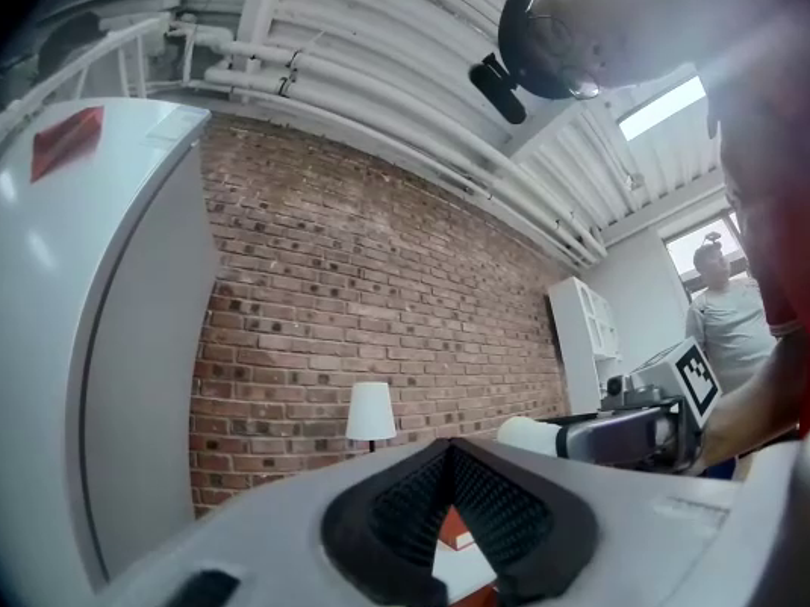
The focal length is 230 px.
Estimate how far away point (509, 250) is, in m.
1.81
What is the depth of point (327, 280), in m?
0.88
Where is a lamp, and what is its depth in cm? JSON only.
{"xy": [370, 409], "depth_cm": 65.2}
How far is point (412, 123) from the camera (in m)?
1.14
